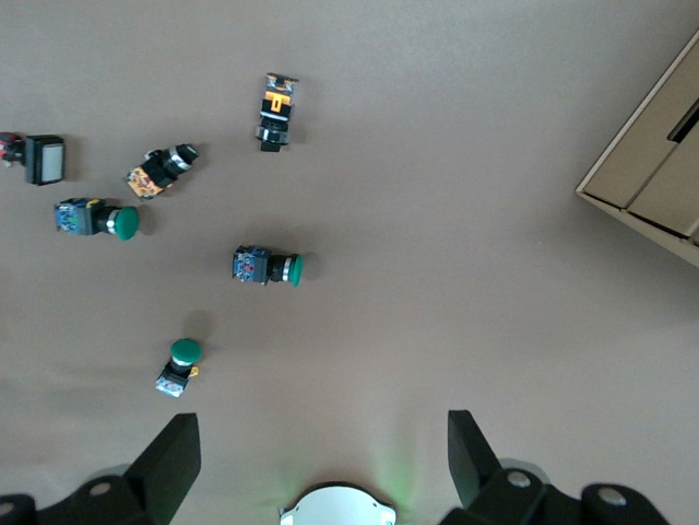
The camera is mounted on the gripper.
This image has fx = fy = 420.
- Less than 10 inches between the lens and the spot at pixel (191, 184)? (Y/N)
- N
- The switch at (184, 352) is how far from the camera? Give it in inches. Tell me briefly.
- It's about 21.3 inches away.
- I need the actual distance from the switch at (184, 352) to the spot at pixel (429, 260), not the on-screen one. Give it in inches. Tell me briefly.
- Just about 13.1 inches.
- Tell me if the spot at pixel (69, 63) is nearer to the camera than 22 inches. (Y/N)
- Y
